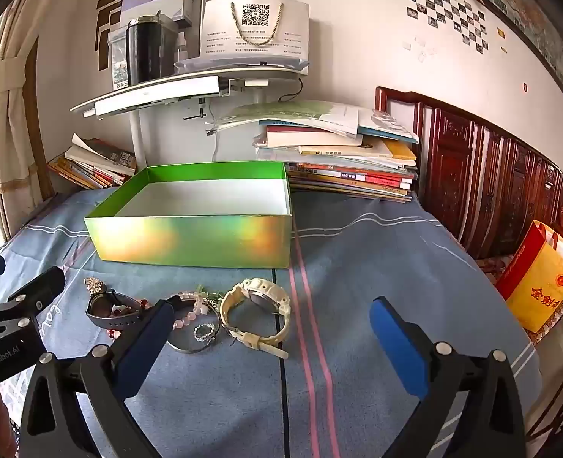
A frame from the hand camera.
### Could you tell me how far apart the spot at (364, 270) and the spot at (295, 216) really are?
About 0.146 meters

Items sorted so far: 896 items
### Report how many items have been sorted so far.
So far, 896 items have been sorted.

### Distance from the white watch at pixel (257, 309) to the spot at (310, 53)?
About 0.622 meters

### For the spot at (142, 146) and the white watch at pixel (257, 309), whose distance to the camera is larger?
The spot at (142, 146)

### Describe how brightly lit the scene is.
Fairly bright and evenly lit

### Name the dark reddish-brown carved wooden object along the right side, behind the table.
Possibly a carved wooden bench or chair back

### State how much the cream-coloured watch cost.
Can't tell from the photo

